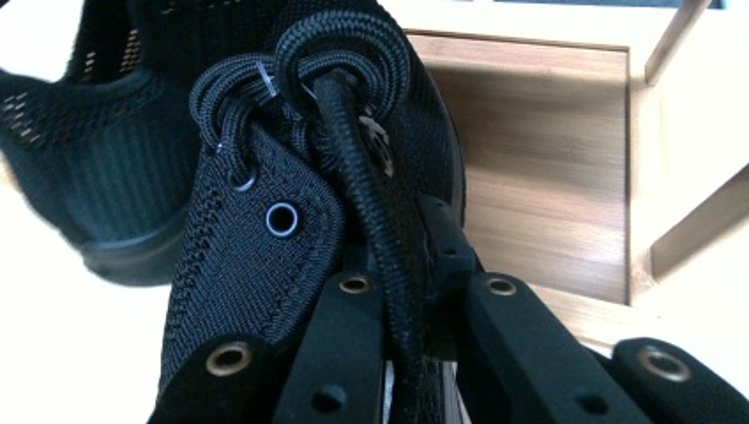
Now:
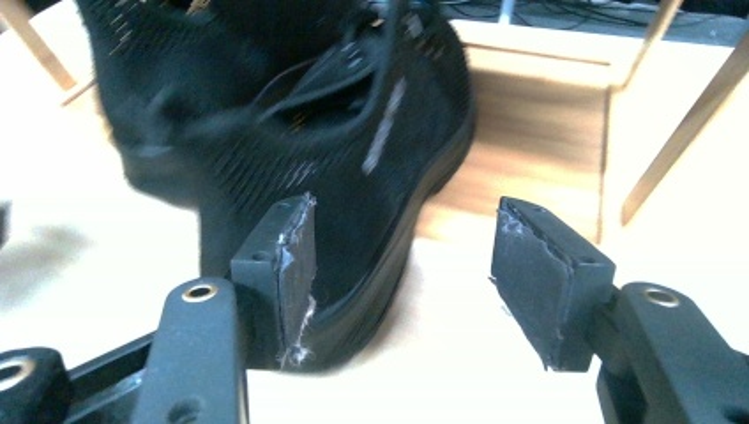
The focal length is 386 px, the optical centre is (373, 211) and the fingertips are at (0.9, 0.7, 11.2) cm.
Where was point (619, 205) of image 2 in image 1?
[648, 247]
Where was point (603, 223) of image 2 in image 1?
[632, 272]
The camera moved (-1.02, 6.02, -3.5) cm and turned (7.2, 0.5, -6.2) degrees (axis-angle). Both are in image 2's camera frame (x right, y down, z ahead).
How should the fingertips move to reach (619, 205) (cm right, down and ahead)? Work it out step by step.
In image 1: (648, 247)
Lens distortion: small
Corrected for the turn = (648, 247) rotated by (-7.2, -0.5, 6.2) degrees = (641, 326)
Shift in y = 326 - 205 = 121 px
Pixels from centre = 326 - 211 = 115 px
Depth = (focal length × move down - pixels from centre × move ahead) / shift = (386 × 6.02 - 115 × (-3.5)) / 121 = (2323.72 - (-402.5)) / 121 = 2726.22 / 121 = 22.5 cm
Right of the camera ≈ 14.5 cm
Down from the camera ≈ -0.3 cm
From the fingertips = (right, down, depth) - fingertips = (14.5, -0.3, 22.5) - (0.9, 0.7, 11.2) = (13.6, -1.0, 11.3) cm
Between the fingers? no
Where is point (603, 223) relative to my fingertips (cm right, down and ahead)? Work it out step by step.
In image 1: (632, 272)
Lens distortion: small
Corrected for the turn = (632, 272) rotated by (-7.2, -0.5, 6.2) degrees = (625, 351)
Shift in y = 351 - 223 = 128 px
Pixels from centre = 351 - 211 = 140 px
Depth = (focal length × move down - pixels from centre × move ahead) / shift = (386 × 6.02 - 140 × (-3.5)) / 128 = (2323.72 - (-490)) / 128 = 2813.72 / 128 = 22.0 cm
Right of the camera = (x - centre x) × depth / focal length = (603 - 373) × 22.0 / 386 = 13.1 cm
Down from the camera = (y - centre y) × depth / focal length = (223 - 211) × 22.0 / 386 = 0.7 cm
From the fingertips = (right, down, depth) - fingertips = (13.1, 0.7, 22.0) - (0.9, 0.7, 11.2) = (12.2, 0.0, 10.8) cm
Between the fingers? no
